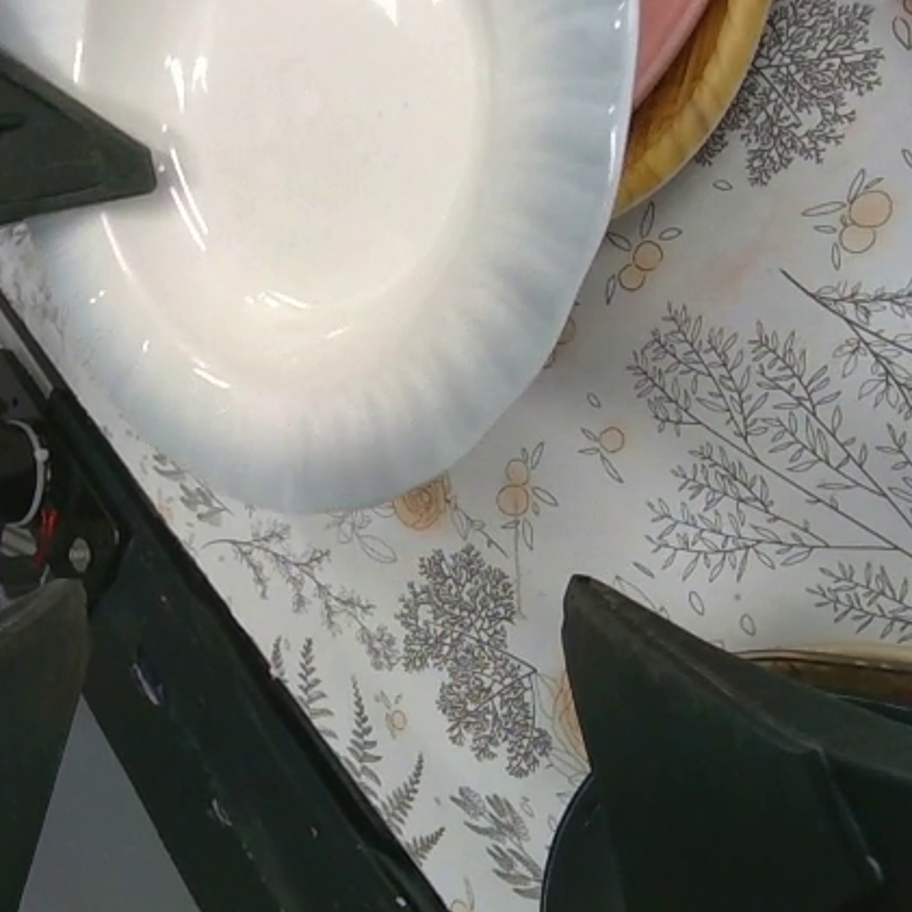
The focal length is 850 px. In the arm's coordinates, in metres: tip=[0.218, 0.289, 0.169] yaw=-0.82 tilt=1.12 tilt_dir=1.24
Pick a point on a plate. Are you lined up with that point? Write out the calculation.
Plate: at (386, 137)
Spot straight below the gripper: (681, 567)
Gap right in the picture: about -0.013 m
Gap up in the picture: about 0.096 m
Picture right, in the arm's axes = (cos(yaw), sin(yaw)) = (cos(-0.82), sin(-0.82)) = (0.682, -0.731)
Picture up, in the arm's axes = (-sin(yaw), cos(yaw)) = (0.731, 0.682)
Move = gap right * picture right + gap up * picture up = -0.013 * (0.682, -0.731) + 0.096 * (0.731, 0.682) = (0.061, 0.075) m
Target = tip + move = (0.218, 0.289) + (0.061, 0.075) = (0.279, 0.364) m
Length of the move = sqrt(0.061^2 + 0.075^2) = 0.097 m
Lined up (within 0.02 m)? 0.097 >= 0.02, so no
